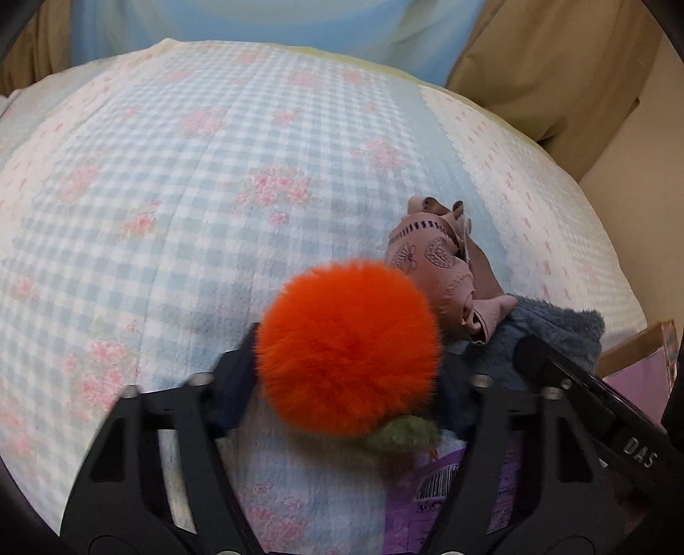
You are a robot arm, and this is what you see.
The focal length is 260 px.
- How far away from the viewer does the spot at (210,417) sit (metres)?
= 0.061
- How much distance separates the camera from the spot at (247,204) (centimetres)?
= 12.8
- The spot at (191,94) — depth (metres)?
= 0.175
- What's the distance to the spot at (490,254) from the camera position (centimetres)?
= 16.7
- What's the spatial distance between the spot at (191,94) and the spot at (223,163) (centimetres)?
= 12.2
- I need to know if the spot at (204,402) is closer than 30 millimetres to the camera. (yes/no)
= no
